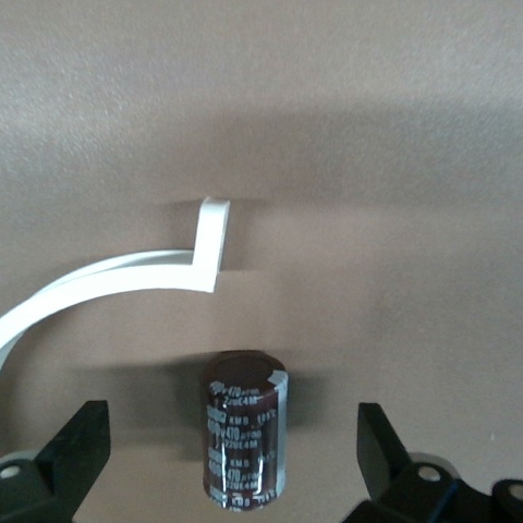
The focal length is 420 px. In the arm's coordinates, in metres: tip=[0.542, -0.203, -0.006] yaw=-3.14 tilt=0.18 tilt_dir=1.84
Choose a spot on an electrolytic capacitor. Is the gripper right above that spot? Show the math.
Electrolytic capacitor: at (243, 426)
Spot straight below the gripper: (233, 425)
Error right in the picture: about 0.004 m
Error up in the picture: about 0.020 m
Picture right, in the arm's axes = (cos(yaw), sin(yaw)) = (cos(-3.14), sin(-3.14)) = (-1.000, -0.002)
Picture up, in the arm's axes = (-sin(yaw), cos(yaw)) = (0.002, -1.000)
Move = error right * picture right + error up * picture up = 0.004 * (-1.000, -0.002) + 0.020 * (0.002, -1.000) = (-0.004, -0.020) m
Target = tip + move = (0.542, -0.203) + (-0.004, -0.020) = (0.538, -0.223) m
Length of the move = sqrt((-0.004)^2 + (-0.020)^2) = 0.02040 m
Lined up (within 0.02 m)? 0.02040 >= 0.02, so no
